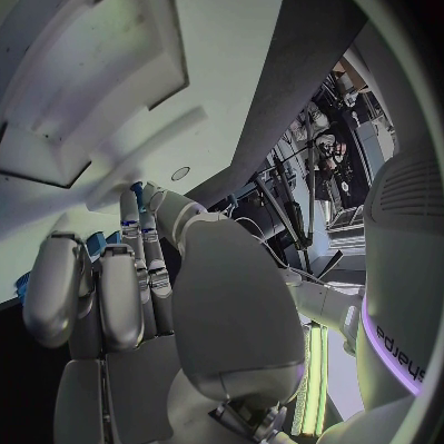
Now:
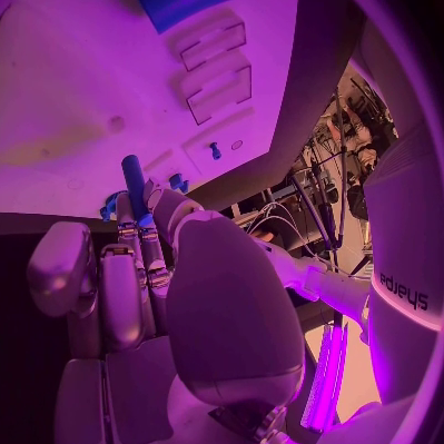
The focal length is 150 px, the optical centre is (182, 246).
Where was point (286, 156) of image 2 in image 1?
[250, 164]
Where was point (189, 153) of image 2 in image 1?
[102, 206]
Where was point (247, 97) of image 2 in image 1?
[182, 87]
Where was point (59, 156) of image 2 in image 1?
out of view
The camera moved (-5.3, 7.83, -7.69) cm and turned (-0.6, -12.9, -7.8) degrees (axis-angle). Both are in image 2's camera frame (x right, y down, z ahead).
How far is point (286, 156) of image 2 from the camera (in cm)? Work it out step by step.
Same point in image 1: (250, 164)
Lens distortion: too large to triangulate
Depth by eye ≈ 34.8 cm
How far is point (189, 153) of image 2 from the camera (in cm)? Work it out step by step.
Same point in image 1: (102, 206)
Lens distortion: too large to triangulate
Depth by eye ≈ 22.0 cm
